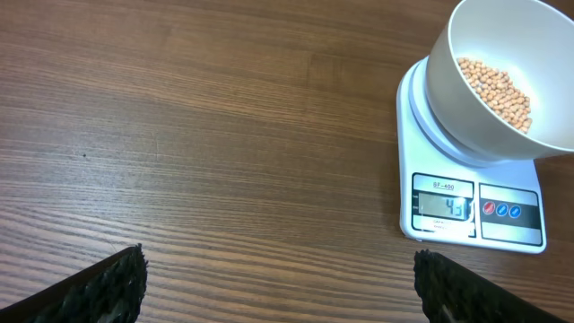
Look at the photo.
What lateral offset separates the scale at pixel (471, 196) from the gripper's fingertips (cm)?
18.1 to the right
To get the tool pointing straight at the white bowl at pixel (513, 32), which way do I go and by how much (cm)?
23.6 to the right and 6.1 up
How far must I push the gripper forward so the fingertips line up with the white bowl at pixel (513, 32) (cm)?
26.0
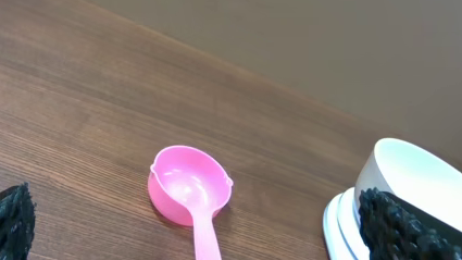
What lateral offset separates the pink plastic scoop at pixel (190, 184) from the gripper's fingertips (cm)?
1.4 to the left
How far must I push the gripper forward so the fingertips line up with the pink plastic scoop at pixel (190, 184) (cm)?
18.8
